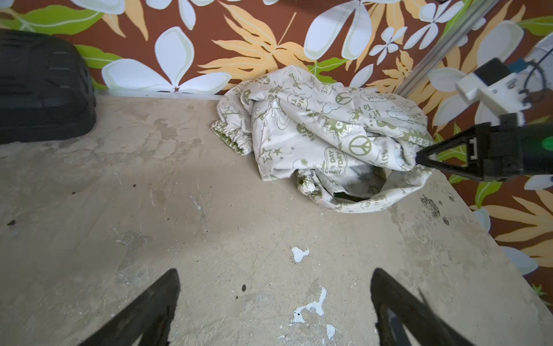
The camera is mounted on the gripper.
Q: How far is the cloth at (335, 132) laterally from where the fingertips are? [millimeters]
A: 93mm to the right
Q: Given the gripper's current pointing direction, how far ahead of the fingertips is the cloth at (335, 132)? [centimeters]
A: approximately 23.1cm
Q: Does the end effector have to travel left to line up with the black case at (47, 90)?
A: yes
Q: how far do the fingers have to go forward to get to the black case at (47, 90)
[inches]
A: approximately 7.2in
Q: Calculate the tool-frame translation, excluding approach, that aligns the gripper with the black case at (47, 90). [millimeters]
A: 271mm to the left, 64mm up
